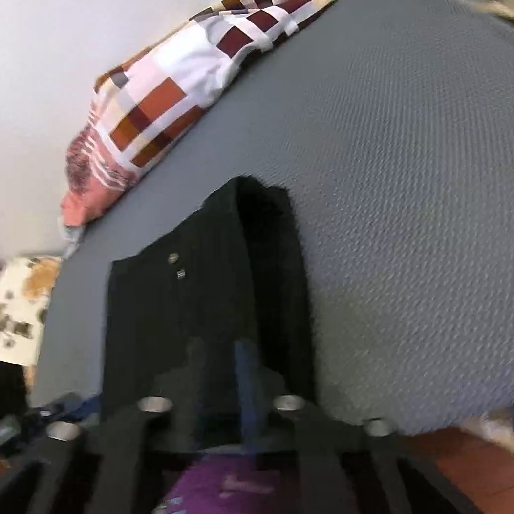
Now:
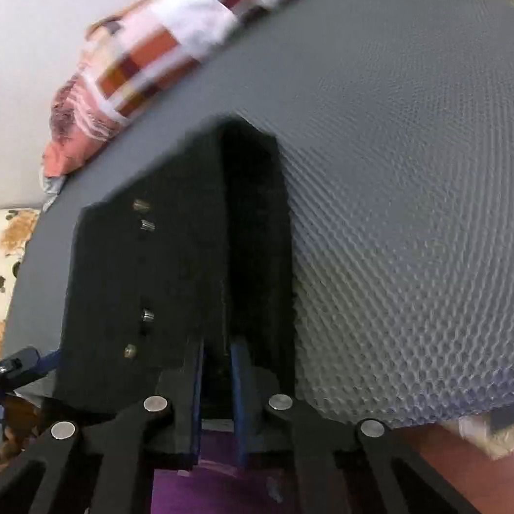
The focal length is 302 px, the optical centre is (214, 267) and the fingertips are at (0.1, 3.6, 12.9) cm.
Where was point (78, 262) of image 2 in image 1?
[111, 311]
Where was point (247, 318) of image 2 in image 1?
[273, 349]
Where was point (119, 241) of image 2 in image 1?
[149, 290]
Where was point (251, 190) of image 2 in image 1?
[266, 239]
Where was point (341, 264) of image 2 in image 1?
[352, 296]
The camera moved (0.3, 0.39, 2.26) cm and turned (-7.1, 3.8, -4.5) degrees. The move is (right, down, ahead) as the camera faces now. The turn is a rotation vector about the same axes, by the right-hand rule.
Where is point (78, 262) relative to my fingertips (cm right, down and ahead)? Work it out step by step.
In image 1: (111, 311)
Lens distortion: small
Without the rotation = (111, 311) rotated by (7.1, -3.8, 4.5) degrees = (87, 265)
Disparity in x = 87 − 78 = 9 px, too small to triangulate
Estimated depth ≈ 27.9 cm
Right of the camera ≈ -13.5 cm
Down from the camera ≈ -0.5 cm
Offset = (right, down, depth) − fingertips = (-13.5, -0.5, 27.9) − (0.1, 3.6, 12.9) = (-13.6, -4.1, 15.0) cm
Between the fingers? no
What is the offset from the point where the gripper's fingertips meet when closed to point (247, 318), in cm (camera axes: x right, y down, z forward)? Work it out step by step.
In image 1: (273, 349)
Lens distortion: small
Without the rotation = (273, 349) rotated by (7.1, -3.8, 4.5) degrees = (246, 313)
Disparity in y = 313 − 318 = -5 px, too small to triangulate
Estimated depth ≈ 13.6 cm
Right of the camera = (x − centre x) × depth ÷ focal length = (247 − 214) × 13.6 ÷ 302 = 1.5 cm
Down from the camera = (y − centre y) × depth ÷ focal length = (318 − 267) × 13.6 ÷ 302 = 2.3 cm
Offset = (right, down, depth) − fingertips = (1.5, 2.3, 13.6) − (0.1, 3.6, 12.9) = (1.4, -1.3, 0.7) cm
Between the fingers? maybe
